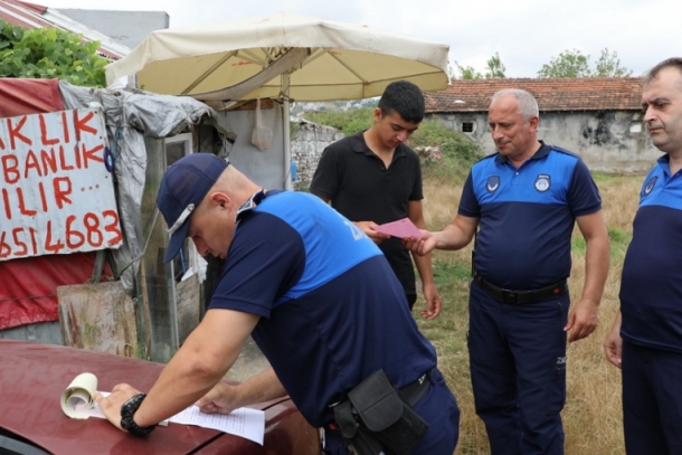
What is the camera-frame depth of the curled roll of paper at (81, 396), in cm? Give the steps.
Opposite edges: (82, 373), (82, 419)
True size parallel to the image plane: about 13.2 cm
Size in pixels = 419 - 373 = 46 px
Focal length: about 650 px
Depth = focal length * true size / size in pixels = 650 * 13.2 / 46 = 186.5 cm
